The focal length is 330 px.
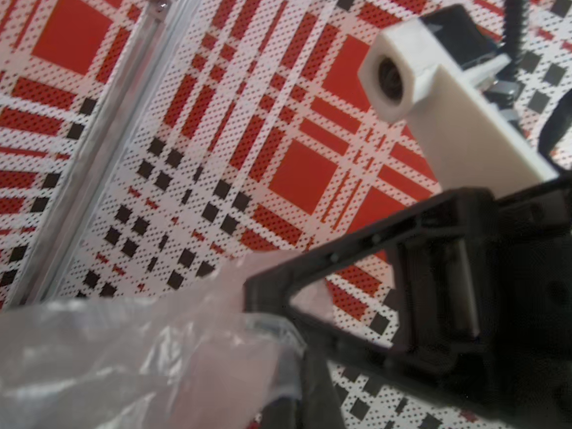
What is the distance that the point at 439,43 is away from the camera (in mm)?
124

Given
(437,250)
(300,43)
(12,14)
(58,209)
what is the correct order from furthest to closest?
(58,209), (300,43), (12,14), (437,250)

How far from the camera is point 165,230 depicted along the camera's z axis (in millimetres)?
468

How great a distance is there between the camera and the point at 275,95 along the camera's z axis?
42.1cm

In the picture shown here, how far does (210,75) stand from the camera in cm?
43.6

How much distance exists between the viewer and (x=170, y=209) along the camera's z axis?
464 mm

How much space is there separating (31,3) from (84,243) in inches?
11.72

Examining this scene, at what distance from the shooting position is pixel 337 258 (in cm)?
11.5

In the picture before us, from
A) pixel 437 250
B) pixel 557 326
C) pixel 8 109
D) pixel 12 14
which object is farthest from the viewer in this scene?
pixel 8 109

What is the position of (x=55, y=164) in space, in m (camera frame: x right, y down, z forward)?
(-0.291, -0.061, 0.428)

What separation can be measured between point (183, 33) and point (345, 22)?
0.711ft

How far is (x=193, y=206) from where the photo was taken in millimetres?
457

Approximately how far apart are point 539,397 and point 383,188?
331 millimetres

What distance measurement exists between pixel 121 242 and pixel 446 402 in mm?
471

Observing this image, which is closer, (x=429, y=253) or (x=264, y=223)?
(x=429, y=253)

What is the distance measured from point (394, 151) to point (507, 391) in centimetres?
33.3

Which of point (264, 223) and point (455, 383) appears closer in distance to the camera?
point (455, 383)

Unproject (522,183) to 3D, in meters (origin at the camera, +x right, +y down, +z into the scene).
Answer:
(0.085, -0.011, 0.116)

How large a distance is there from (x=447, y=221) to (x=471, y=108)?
0.143 feet

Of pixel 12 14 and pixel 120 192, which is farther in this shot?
pixel 120 192

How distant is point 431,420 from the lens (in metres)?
0.424

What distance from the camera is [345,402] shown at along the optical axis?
0.443 m

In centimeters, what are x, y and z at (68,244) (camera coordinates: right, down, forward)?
(-30.0, 3.6, 47.8)
